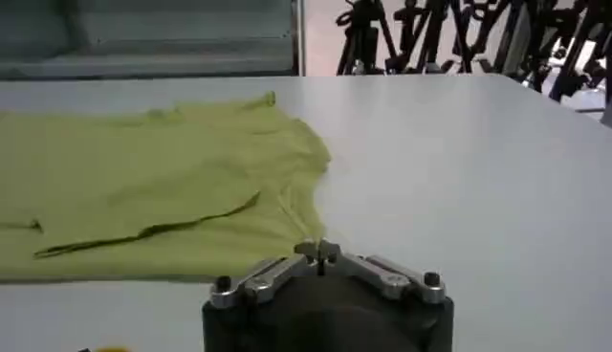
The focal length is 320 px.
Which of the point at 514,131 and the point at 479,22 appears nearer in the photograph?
the point at 514,131

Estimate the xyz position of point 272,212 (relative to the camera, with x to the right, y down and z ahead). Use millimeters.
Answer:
(-31, 25, 262)

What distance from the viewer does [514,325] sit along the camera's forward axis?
0.583 ft

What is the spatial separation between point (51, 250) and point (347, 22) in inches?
48.81

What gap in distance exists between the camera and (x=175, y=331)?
179mm

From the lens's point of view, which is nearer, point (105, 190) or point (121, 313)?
point (121, 313)

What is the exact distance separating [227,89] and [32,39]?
103.4cm

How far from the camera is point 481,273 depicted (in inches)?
8.24

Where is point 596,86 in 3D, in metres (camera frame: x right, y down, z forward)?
(0.947, -0.315, 1.037)

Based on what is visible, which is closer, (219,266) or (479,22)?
(219,266)

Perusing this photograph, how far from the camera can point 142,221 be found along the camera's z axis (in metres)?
0.25

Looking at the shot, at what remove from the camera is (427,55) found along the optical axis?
1154mm

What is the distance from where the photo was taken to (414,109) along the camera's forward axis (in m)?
0.47

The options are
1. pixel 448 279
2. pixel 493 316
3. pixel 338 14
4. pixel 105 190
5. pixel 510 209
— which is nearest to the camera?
pixel 493 316

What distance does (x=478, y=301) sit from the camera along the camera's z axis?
191 millimetres

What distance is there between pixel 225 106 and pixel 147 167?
0.578 feet

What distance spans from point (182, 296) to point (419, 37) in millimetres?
1200

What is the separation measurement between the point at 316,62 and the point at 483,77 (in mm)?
910

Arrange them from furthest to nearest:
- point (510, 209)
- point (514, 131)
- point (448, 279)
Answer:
point (514, 131) → point (510, 209) → point (448, 279)

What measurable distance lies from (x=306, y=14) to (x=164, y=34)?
1.958 ft

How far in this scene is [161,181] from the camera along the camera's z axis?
306 mm

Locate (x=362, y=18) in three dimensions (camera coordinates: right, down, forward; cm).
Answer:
(17.6, -54.0, 104.2)

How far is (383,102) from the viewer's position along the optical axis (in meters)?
0.49
